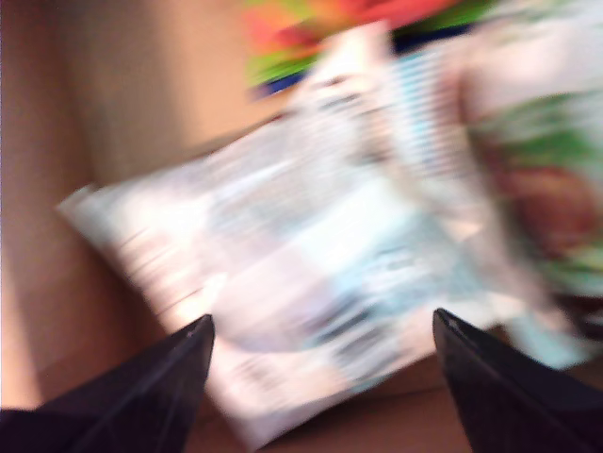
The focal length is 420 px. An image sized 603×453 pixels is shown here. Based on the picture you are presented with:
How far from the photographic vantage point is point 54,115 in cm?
16.3

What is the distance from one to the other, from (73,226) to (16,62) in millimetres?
60

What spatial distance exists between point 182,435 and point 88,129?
0.125 meters

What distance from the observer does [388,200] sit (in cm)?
13.9

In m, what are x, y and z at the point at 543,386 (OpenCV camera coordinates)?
(0.047, 0.031, 0.085)

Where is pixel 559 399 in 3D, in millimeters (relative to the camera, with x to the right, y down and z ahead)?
(47, 31, 80)

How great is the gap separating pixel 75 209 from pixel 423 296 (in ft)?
0.418

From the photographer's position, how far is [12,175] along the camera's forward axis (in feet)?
0.440

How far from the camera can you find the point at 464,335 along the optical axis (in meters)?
0.110

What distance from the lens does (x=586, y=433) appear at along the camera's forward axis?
0.069m

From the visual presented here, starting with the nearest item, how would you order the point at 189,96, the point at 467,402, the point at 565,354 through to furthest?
the point at 467,402, the point at 565,354, the point at 189,96

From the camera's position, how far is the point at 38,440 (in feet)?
0.203

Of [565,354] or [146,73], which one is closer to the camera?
[565,354]

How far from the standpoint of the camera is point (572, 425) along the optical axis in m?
0.072

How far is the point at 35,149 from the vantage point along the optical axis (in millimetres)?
148

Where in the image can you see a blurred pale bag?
(311, 274)

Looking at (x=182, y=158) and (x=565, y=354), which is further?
(x=182, y=158)
